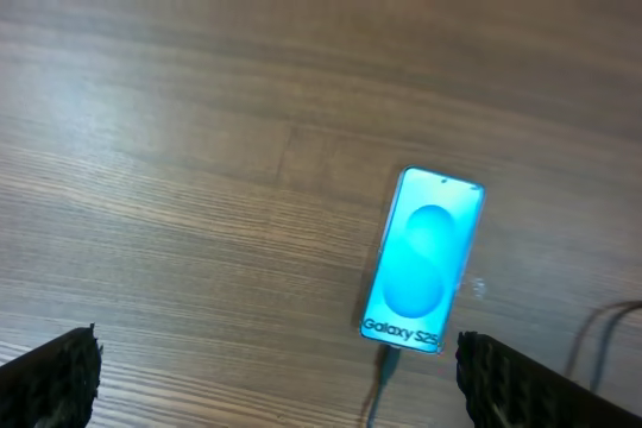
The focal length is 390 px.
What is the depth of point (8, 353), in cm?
31.5
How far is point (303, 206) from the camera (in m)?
0.317
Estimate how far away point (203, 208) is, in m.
0.314
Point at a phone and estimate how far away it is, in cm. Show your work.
Location: (434, 214)
Edge pixels: (397, 345), (445, 175)
Span in pixels = √((445 - 397)² + (345 - 175)²) = 177 px
Real span ≈ 14.5 cm
Distance = focal length × real span / span in pixels = 390 × 14.5 / 177 = 31.9 cm
